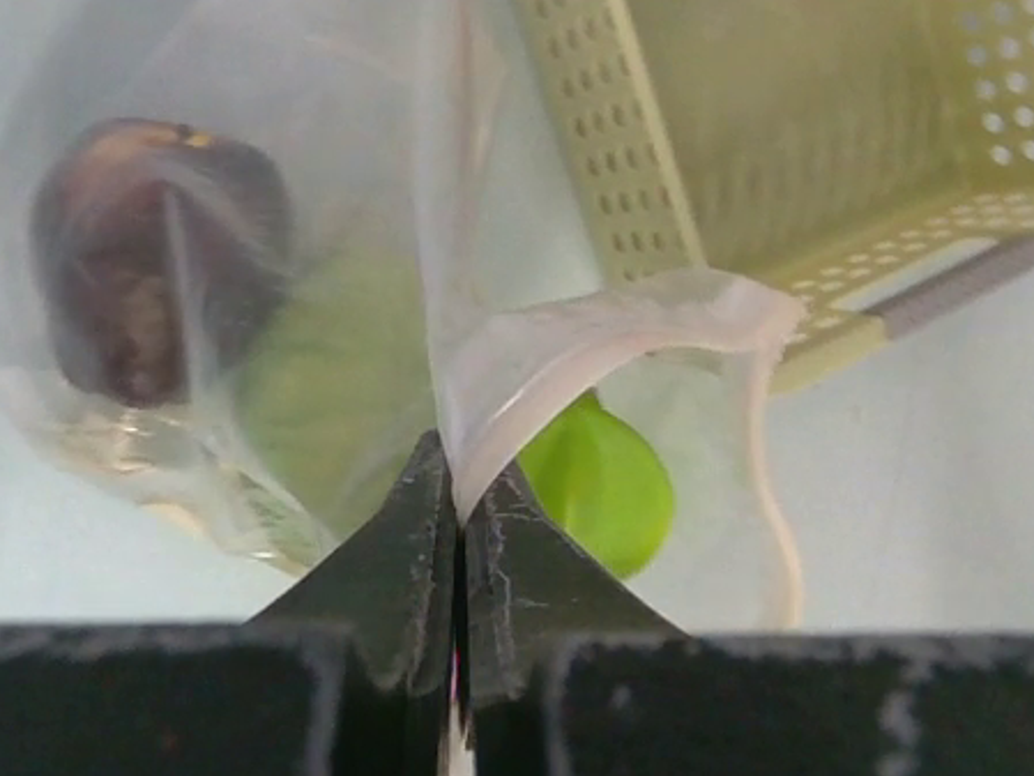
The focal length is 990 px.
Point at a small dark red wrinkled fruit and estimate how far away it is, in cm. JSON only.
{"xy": [162, 231], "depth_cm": 31.3}
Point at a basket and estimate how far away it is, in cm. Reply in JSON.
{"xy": [846, 104], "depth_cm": 42.8}
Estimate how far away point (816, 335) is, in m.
0.344
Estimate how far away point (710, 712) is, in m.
0.033
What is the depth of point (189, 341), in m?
0.309
